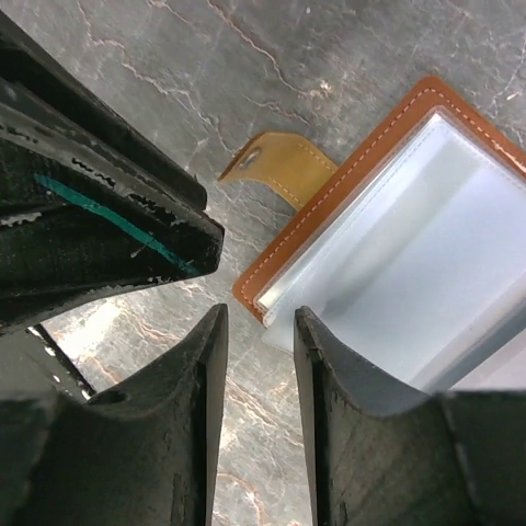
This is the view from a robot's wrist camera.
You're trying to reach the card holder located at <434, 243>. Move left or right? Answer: The lateral correction needed for the card holder located at <434, 243> is to the right.
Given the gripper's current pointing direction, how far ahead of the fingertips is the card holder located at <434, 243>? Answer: Looking down the gripper's axis, the fingertips are behind the card holder located at <434, 243> by 13 millimetres.
